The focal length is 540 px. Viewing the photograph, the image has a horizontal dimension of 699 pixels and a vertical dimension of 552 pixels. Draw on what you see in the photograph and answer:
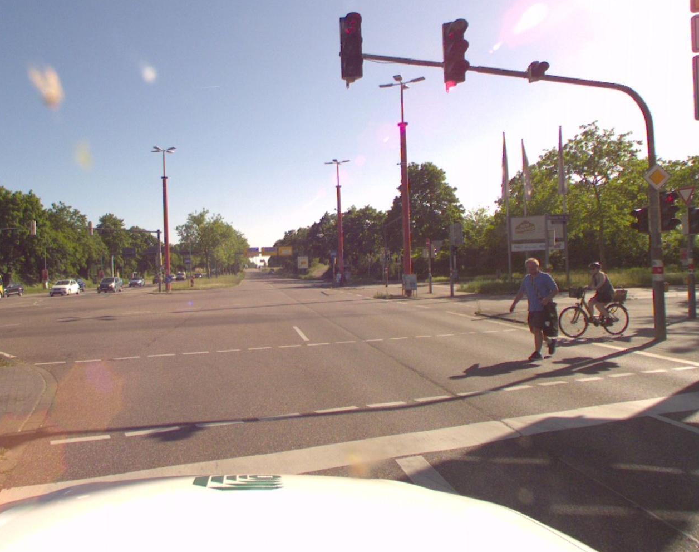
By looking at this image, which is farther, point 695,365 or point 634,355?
point 634,355

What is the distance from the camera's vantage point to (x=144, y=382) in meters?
7.41

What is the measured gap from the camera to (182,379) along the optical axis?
7666 mm

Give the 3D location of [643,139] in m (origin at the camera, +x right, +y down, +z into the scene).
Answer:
(18.02, -8.63, 39.52)

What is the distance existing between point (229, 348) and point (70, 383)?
4.02 m

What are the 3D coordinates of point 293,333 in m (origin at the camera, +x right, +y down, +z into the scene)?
(-1.53, 1.43, 13.74)

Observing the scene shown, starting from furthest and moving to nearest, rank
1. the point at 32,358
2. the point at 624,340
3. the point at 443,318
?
the point at 443,318 > the point at 624,340 > the point at 32,358

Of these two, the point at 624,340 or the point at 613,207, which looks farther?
the point at 613,207

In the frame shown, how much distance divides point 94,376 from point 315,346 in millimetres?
4760

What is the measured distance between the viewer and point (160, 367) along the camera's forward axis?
8.70 meters

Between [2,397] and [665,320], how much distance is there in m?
16.7

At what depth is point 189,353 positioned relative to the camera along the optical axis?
10.3 m

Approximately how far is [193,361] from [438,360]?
169 inches

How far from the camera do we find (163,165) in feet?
149

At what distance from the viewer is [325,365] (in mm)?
9063

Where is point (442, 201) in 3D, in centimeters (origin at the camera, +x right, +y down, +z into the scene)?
(996, -856, 6660)

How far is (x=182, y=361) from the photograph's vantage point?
936cm

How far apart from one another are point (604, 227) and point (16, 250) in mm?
62937

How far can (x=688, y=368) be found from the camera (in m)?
9.51

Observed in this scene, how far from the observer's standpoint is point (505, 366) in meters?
9.32

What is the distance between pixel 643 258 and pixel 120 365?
275 feet

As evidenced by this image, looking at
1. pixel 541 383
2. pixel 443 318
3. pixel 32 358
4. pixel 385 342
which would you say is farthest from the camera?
pixel 443 318
